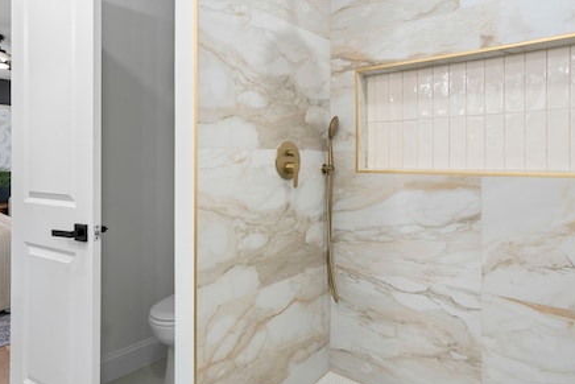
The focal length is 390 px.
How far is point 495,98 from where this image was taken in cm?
168

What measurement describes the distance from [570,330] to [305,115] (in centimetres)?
138

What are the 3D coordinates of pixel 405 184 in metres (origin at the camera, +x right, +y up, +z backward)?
(0.56, 0.04, -1.85)

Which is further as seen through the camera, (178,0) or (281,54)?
(281,54)

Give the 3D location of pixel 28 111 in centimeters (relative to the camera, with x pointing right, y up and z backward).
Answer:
(-113, 35, -165)

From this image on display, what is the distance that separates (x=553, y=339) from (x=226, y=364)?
127 cm

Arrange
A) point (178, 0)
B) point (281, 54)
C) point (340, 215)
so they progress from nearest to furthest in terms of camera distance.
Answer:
point (178, 0) → point (281, 54) → point (340, 215)

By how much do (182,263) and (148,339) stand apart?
1219mm

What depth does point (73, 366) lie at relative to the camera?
1.55m

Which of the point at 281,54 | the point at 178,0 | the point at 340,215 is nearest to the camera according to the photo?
the point at 178,0

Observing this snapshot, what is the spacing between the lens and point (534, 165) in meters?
1.60

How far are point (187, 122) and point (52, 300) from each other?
0.94m

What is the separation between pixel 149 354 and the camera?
7.89ft

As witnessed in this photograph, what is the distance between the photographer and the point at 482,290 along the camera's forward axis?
168cm

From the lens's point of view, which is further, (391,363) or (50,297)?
(391,363)

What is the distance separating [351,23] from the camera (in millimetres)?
1985

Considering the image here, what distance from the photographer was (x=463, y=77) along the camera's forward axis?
1.74 m

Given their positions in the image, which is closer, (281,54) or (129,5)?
(281,54)

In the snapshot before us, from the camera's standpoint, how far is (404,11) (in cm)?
181

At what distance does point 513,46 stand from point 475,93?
0.23m

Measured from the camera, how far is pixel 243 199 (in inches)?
63.4

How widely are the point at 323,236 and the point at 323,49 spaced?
100cm

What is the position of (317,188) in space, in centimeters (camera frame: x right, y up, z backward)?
(15, 2, -204)
